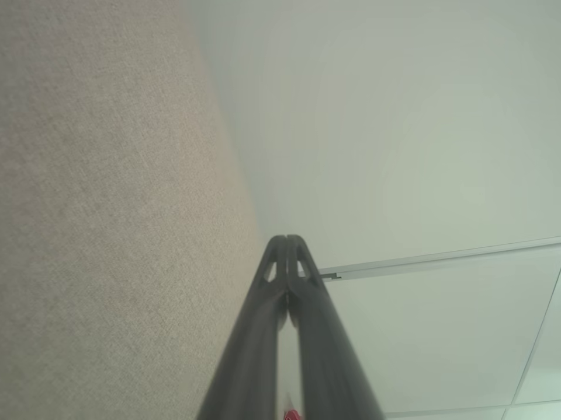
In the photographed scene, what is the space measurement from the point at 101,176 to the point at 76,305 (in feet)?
0.27

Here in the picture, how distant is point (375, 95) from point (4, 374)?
2.643 feet

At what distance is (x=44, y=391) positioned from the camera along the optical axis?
0.14 metres

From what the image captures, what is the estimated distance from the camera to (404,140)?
2.556 feet

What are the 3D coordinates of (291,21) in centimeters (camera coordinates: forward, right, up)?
(68.1, 2.6, 44.4)

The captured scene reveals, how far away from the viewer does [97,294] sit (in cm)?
17.3

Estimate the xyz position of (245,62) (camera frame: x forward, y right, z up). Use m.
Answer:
(0.728, -0.087, 0.369)

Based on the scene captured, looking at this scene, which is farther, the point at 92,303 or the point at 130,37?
the point at 130,37

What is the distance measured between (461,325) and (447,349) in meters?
0.15

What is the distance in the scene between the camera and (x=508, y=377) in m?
1.16

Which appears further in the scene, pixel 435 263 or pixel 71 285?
pixel 435 263

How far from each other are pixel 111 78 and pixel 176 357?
22.1 centimetres

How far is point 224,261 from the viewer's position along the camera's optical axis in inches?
13.22

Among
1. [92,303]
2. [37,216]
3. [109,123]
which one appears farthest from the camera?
[109,123]

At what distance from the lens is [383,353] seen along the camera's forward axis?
119.4 cm

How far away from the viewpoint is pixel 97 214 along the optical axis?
181 millimetres

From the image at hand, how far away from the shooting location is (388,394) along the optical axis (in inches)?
51.68

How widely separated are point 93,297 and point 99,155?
9.1 centimetres

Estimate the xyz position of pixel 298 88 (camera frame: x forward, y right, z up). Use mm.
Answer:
(746, 48, 312)

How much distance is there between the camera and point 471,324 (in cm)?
107.5

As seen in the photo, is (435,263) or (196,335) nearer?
(196,335)

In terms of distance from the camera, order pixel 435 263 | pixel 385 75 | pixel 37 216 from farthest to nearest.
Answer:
pixel 435 263 → pixel 385 75 → pixel 37 216

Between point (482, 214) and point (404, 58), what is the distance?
0.53m
